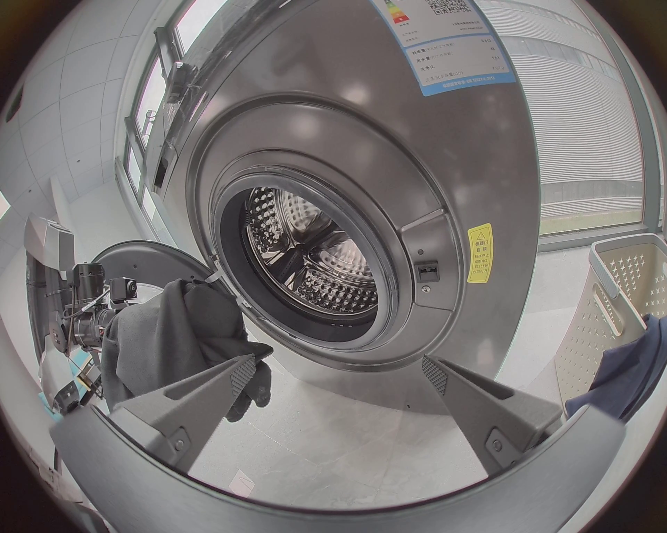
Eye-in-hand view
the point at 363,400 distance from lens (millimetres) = 448
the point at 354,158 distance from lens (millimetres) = 129
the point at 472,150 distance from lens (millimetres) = 86
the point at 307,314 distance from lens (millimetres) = 399
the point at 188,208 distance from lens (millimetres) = 266
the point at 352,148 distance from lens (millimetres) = 125
